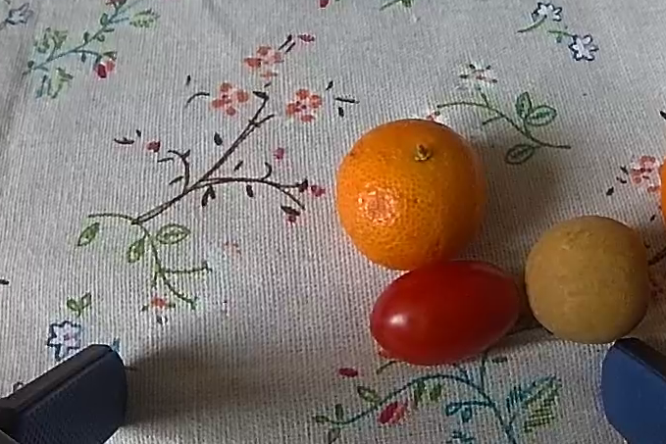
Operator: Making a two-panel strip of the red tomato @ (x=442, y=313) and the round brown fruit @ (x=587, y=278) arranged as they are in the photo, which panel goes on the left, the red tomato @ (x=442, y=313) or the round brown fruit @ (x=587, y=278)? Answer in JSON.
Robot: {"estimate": "the red tomato"}
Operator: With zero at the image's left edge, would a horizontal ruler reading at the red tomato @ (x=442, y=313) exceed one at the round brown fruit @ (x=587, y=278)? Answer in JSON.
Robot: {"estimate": "no"}
